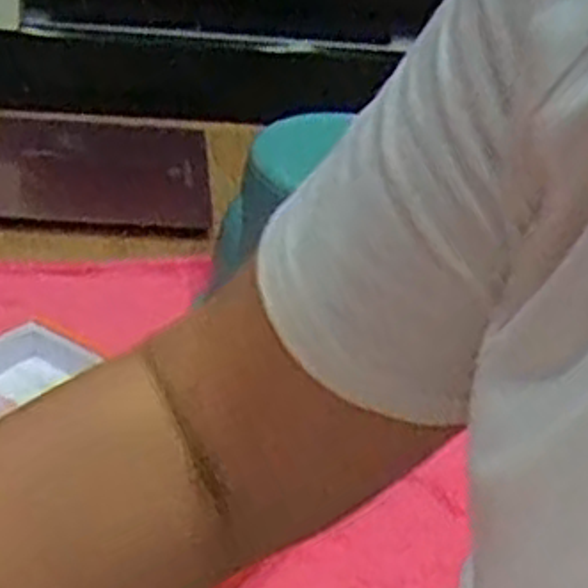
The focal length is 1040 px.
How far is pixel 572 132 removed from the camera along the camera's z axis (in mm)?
231

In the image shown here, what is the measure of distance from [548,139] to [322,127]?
2.613 feet

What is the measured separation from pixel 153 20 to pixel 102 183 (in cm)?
28.3

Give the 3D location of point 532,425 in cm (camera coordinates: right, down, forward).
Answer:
(5.6, 3.1, 24.6)

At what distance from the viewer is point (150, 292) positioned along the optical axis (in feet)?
3.440

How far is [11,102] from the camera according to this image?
135.3cm

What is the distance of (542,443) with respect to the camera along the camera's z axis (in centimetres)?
23.5

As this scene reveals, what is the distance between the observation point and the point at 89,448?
1.011 feet

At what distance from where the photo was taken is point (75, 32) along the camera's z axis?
1.329 m

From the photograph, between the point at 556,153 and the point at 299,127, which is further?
the point at 299,127

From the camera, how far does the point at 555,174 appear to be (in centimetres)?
23.8

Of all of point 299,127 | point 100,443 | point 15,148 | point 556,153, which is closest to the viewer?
point 556,153

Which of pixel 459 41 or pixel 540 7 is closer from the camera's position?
pixel 540 7

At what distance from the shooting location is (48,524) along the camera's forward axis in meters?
0.294

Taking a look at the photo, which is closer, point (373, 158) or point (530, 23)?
point (530, 23)

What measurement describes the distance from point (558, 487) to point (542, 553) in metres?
0.015

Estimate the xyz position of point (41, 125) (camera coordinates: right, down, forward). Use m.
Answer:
(-0.344, -0.230, 1.410)

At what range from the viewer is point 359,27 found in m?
1.408

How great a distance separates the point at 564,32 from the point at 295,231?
10.8 centimetres

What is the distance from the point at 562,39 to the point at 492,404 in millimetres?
88

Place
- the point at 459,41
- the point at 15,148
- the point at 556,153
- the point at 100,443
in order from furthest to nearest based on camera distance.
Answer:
the point at 15,148 > the point at 100,443 > the point at 459,41 > the point at 556,153

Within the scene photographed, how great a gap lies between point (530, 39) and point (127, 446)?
0.164 meters

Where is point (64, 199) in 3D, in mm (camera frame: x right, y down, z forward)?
(-330, -136, 1491)
